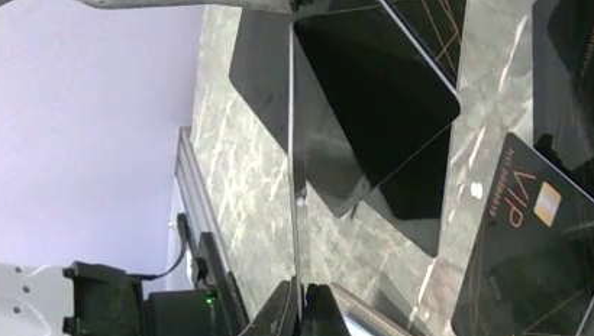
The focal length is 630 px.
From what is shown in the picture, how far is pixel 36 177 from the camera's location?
2.541 feet

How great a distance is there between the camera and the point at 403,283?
272mm

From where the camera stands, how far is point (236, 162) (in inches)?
21.63

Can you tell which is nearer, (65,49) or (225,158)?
(225,158)

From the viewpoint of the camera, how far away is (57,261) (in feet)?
2.773

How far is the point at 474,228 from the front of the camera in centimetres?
22.5

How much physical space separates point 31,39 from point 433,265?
1.907 ft

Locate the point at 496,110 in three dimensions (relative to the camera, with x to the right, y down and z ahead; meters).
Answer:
(0.069, -0.020, 0.215)

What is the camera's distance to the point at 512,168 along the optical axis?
0.631ft

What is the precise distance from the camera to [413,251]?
0.266m

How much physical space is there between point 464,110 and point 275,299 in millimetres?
131

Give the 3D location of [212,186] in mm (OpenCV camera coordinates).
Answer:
(-85, 19, 643)

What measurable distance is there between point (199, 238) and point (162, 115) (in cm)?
18.4

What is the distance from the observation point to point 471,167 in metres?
0.228

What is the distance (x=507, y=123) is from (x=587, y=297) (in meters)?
0.068

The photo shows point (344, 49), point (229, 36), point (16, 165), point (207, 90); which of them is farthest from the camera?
point (16, 165)

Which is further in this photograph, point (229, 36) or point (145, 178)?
point (145, 178)

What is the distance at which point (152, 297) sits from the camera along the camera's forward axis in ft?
1.818

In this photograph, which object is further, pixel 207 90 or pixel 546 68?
pixel 207 90

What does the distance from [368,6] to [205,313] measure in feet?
1.539

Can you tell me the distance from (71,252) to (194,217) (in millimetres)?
233

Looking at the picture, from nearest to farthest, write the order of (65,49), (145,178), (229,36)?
(229,36), (65,49), (145,178)

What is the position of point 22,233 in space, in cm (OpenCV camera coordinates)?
(-34.6, 8.4, 80.8)
